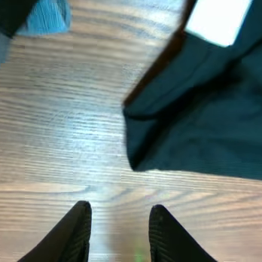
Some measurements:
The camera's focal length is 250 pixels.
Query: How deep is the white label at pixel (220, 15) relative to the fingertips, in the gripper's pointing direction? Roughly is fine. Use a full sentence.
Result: The approach depth from the fingertips to the white label at pixel (220, 15) is about 102 millimeters.
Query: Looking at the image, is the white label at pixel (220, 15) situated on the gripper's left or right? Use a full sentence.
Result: For alignment with the white label at pixel (220, 15), the direction of travel is right.
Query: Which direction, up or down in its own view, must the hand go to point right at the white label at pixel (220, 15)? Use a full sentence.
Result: In the wrist camera frame, the gripper points at the white label at pixel (220, 15) by going up.
